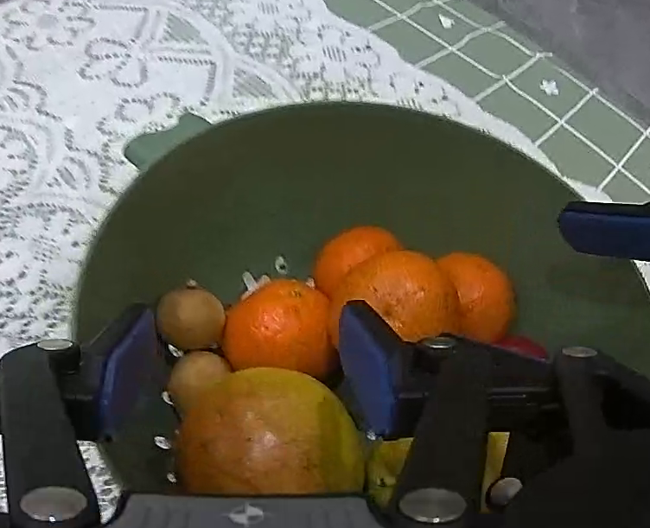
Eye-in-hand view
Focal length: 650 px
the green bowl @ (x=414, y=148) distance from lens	10.6 inches
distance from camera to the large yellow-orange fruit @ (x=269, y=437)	7.6 inches
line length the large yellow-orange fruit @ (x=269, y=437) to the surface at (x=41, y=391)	4.5 inches
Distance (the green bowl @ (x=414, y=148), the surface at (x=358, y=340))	6.0 inches
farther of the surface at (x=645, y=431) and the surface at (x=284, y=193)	the surface at (x=284, y=193)
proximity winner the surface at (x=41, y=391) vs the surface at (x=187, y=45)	the surface at (x=41, y=391)
